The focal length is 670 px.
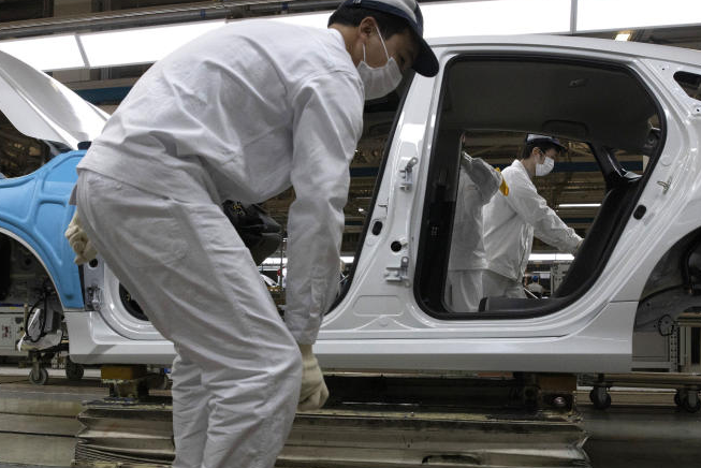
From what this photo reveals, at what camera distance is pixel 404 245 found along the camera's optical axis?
2.67m

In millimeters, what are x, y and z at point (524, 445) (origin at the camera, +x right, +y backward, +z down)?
(676, -2559, 824)

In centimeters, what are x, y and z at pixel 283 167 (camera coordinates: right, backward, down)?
(-17, -169, -16)

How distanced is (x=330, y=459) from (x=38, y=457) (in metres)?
1.49

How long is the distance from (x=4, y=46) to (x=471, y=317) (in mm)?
5459

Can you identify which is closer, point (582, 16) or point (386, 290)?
point (386, 290)

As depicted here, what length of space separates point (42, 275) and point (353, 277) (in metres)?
2.41

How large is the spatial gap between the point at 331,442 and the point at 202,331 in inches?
53.7

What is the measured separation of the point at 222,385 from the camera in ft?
4.93

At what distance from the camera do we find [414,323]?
264 cm

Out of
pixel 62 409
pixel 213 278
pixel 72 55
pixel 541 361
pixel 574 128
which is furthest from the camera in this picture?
pixel 72 55

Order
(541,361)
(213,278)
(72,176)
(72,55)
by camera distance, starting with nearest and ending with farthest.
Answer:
1. (213,278)
2. (541,361)
3. (72,176)
4. (72,55)

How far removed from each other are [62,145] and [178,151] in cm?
211

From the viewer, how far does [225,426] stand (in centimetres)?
147

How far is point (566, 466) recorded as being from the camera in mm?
2518

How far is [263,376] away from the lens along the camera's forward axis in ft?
4.85

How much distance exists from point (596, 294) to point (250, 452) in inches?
62.8

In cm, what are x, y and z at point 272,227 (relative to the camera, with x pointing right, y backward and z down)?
(-41, -348, -3)

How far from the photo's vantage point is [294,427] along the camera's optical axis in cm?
272

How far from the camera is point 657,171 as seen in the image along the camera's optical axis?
8.44 ft

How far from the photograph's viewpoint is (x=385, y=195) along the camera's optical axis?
9.03ft

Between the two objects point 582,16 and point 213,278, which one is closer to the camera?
point 213,278

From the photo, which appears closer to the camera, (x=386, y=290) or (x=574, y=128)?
(x=386, y=290)
